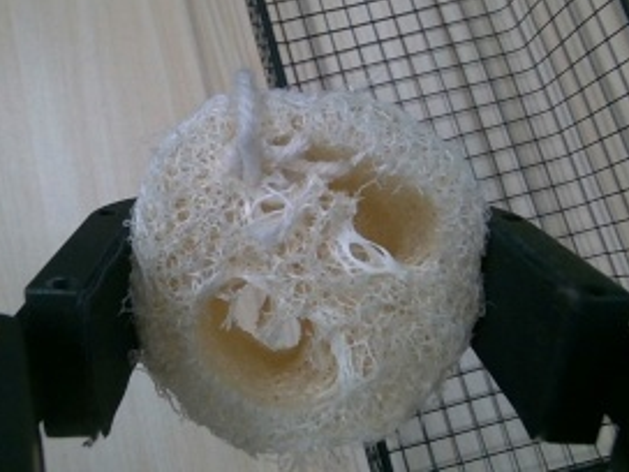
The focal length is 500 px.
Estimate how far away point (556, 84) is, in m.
0.28
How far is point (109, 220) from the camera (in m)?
0.09
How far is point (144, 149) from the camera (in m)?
0.28
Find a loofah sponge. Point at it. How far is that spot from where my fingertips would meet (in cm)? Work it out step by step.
Where the fingertips would meet: pixel (291, 223), depth ~ 11.2 cm
Loofah sponge: pixel (311, 209), depth ~ 7.7 cm
Ahead = object depth - fingertip depth = 7.7 - 11.2 = -3.5 cm
Right of the fingertips ~ 0.0 cm
Down from the fingertips ~ -0.4 cm
Total distance = sqrt(ahead**2 + right**2 + down**2) = sqrt((-3.5)**2 + 0.0**2 + (-0.4)**2) = 3.5 cm
